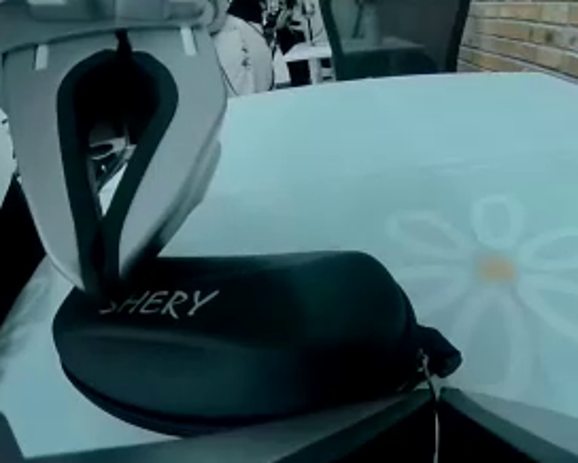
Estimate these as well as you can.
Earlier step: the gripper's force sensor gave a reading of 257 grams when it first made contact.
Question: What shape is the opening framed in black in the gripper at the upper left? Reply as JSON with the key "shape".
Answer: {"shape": "teardrop"}

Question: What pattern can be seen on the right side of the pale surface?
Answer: It has a flower with pale outlined petals and an orange centre.

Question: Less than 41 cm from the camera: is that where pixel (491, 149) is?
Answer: yes

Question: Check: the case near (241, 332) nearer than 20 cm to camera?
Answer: yes

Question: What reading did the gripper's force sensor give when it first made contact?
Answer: The force sensor gave a reading of 257 grams.

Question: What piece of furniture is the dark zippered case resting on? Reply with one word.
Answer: Table

